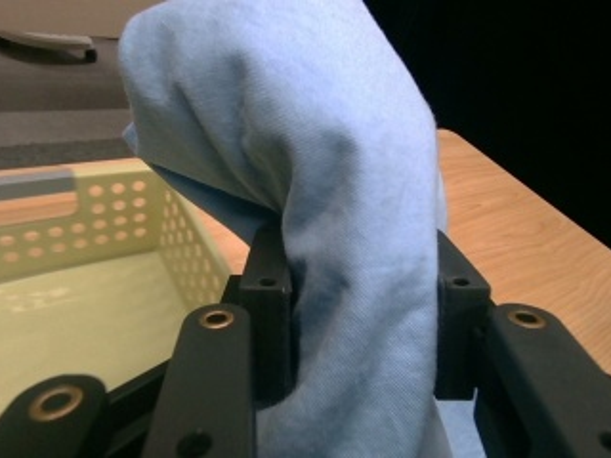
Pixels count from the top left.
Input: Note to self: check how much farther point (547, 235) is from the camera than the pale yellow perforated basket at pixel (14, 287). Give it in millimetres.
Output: 256 millimeters
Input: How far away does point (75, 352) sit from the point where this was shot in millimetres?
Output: 275 millimeters
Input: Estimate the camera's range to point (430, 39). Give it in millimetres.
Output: 1512 millimeters
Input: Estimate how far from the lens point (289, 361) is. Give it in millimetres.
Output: 81 millimeters
